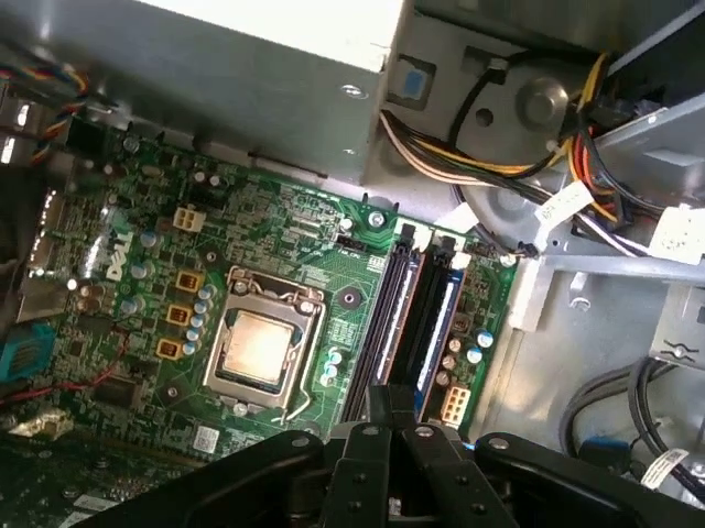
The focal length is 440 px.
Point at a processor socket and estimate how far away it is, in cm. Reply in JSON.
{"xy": [272, 314], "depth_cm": 22.3}
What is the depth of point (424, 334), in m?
0.209
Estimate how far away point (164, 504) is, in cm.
8.1
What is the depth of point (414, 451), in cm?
10.9
